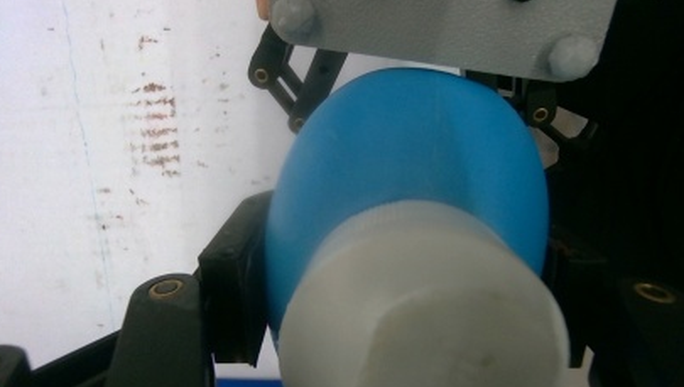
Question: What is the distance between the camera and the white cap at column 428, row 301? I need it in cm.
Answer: 5.1 cm

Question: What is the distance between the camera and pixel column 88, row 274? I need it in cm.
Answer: 31.7 cm

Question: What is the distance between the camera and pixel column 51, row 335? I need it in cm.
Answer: 32.9 cm

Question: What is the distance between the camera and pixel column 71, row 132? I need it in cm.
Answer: 29.3 cm

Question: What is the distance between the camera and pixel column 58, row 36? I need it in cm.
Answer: 27.7 cm

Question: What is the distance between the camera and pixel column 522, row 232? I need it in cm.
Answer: 7.7 cm

